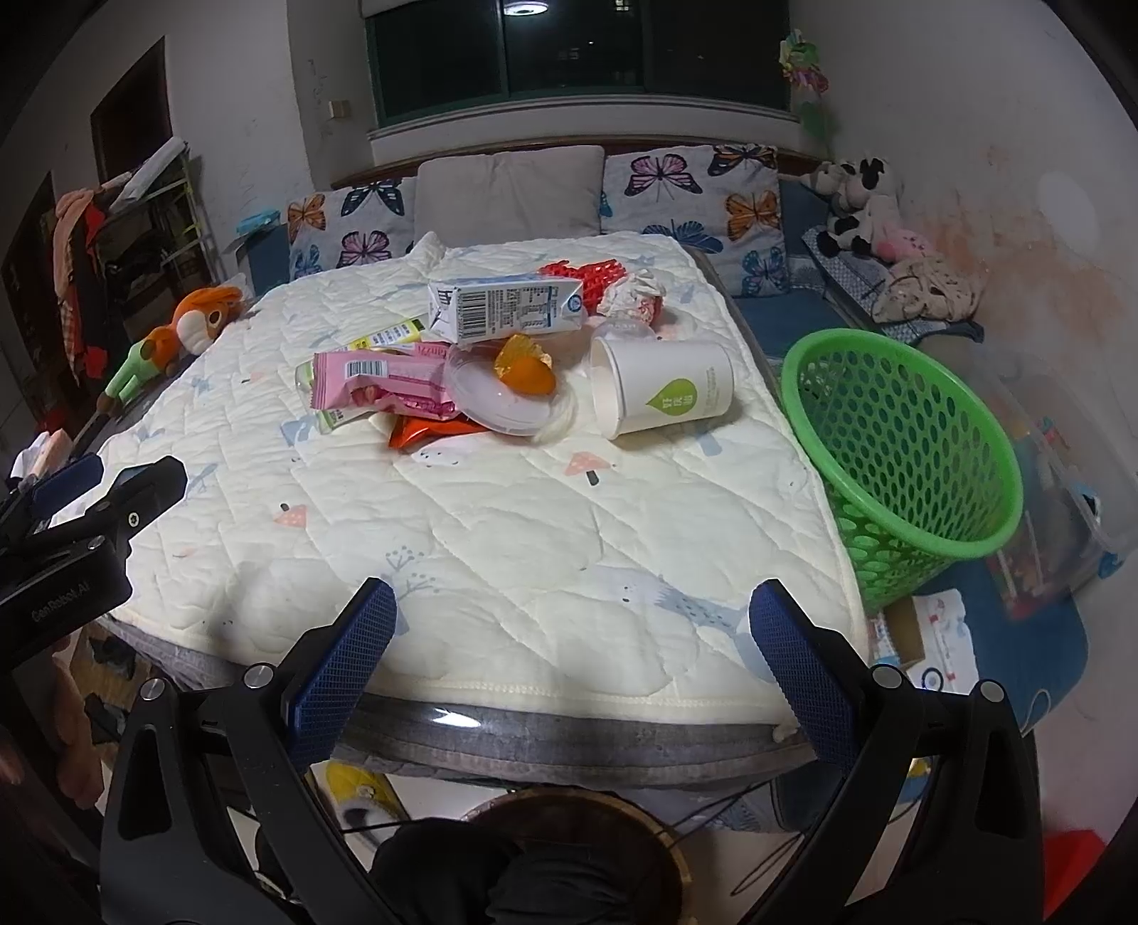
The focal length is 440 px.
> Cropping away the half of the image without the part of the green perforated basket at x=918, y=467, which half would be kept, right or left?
right
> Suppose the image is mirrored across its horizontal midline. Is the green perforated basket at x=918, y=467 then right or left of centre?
right
